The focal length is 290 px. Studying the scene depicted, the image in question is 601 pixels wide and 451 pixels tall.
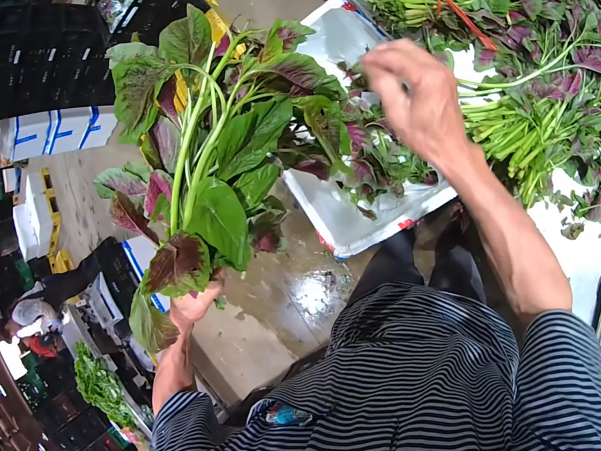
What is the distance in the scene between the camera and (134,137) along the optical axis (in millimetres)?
228

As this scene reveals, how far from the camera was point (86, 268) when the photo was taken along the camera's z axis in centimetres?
181.2

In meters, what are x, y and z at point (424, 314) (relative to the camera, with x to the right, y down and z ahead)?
(0.180, 0.127, 0.371)

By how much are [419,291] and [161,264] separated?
0.366 m

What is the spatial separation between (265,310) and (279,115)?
5.187 feet

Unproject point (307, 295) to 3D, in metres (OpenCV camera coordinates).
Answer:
(0.041, 0.383, 1.535)

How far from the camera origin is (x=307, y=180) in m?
0.806

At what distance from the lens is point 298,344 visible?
1.691 metres

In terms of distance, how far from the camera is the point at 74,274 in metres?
2.176

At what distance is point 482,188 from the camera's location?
21.0 cm

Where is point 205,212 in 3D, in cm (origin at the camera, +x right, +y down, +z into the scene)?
(-7.8, -1.1, 22.6)

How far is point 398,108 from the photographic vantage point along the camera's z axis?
0.212 meters

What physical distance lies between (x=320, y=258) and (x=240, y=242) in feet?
4.064

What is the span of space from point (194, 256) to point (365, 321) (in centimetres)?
27.8

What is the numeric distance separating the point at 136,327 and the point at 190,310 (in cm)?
8.9

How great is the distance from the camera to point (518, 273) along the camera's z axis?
0.214 m

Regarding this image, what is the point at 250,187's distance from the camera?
274 mm
